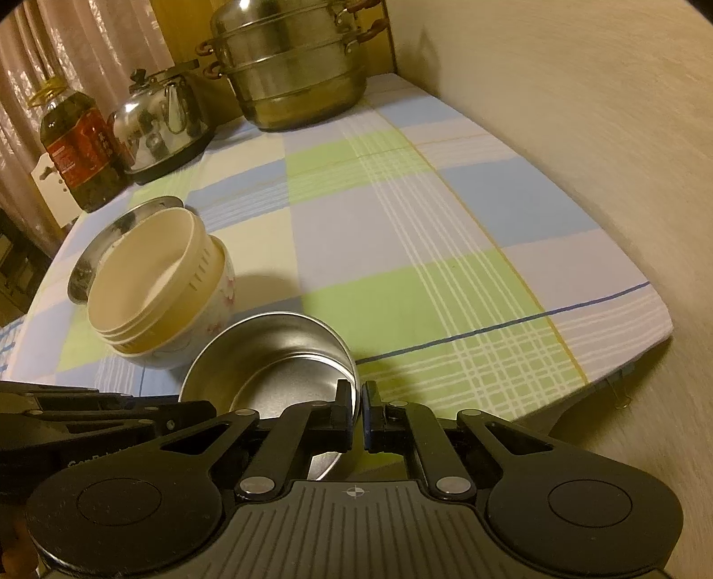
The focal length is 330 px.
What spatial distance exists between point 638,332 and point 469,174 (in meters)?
0.248

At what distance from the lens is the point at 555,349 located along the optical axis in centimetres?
20.0

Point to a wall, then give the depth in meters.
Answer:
[579, 110], 0.241 meters

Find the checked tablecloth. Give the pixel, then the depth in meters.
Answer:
(423,232), 0.303 meters

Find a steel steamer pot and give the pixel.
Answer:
(289, 66)

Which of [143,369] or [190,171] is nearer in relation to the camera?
[143,369]

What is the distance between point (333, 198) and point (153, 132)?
467 millimetres

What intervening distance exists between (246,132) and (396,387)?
0.624 metres

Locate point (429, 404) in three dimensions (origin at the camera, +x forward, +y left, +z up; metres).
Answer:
(0.197, -0.046, -0.071)

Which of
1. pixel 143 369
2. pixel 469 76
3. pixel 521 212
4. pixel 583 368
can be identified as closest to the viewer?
pixel 583 368

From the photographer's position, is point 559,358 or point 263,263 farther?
point 263,263

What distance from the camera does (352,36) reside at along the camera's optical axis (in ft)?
1.503

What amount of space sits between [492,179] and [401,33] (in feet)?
1.707

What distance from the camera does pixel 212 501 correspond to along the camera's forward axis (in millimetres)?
47

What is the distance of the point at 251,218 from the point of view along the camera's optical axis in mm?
382

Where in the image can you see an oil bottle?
(83, 146)

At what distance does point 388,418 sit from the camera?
98mm

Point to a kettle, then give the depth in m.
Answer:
[163,124], 0.527 m

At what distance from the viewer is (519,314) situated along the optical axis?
0.225 metres

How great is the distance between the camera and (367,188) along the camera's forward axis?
372mm

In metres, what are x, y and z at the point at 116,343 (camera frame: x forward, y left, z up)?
(0.182, 0.162, -0.034)

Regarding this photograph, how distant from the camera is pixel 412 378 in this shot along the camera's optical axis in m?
0.212
